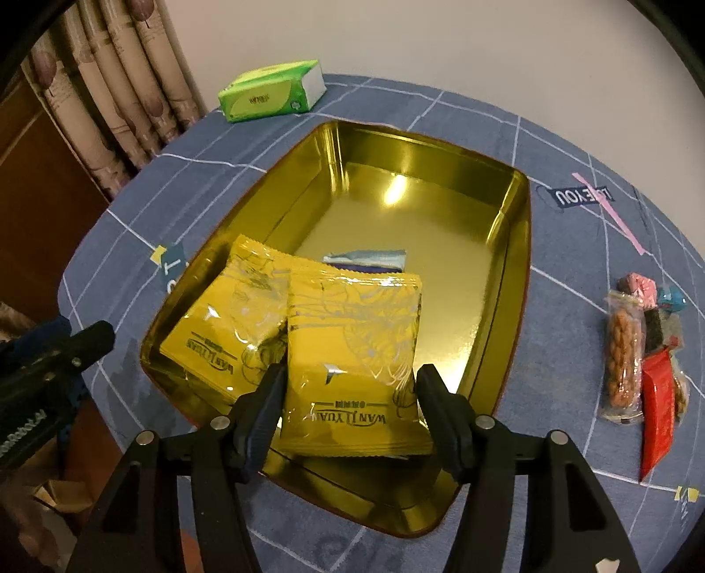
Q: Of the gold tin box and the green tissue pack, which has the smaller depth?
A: the gold tin box
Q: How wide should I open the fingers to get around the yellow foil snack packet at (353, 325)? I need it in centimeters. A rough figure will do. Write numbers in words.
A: five centimetres
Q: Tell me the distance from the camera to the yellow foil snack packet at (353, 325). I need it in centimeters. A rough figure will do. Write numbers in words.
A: twelve centimetres
